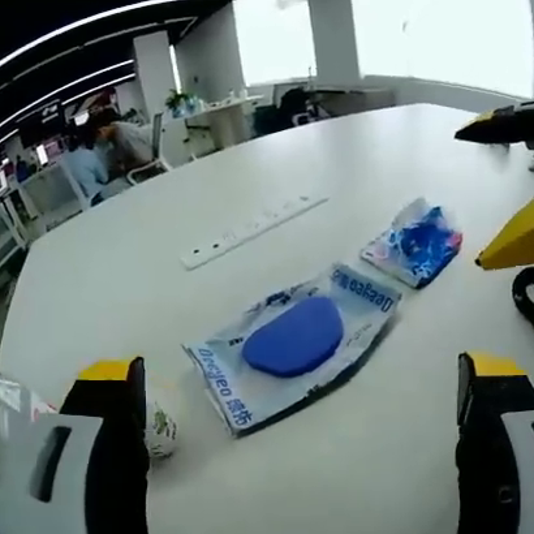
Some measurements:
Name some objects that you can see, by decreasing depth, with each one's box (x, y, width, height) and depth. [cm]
1. green potted plant: [165, 90, 30, 27], 271.4 cm
2. office chair: [126, 113, 42, 72], 190.3 cm
3. white power strip: [181, 194, 147, 76], 49.3 cm
4. white blue plastic packet: [361, 198, 101, 91], 35.6 cm
5. blue oval object: [242, 297, 102, 81], 26.7 cm
6. white blue plastic packet: [184, 263, 217, 173], 21.9 cm

